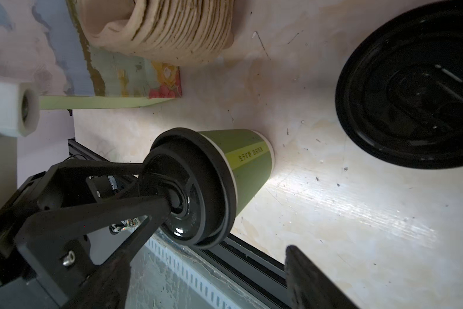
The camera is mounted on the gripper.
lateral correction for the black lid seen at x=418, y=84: Right
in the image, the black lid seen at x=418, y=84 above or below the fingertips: Above
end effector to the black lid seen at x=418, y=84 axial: 7 cm
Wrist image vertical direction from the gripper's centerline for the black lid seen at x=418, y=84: Up
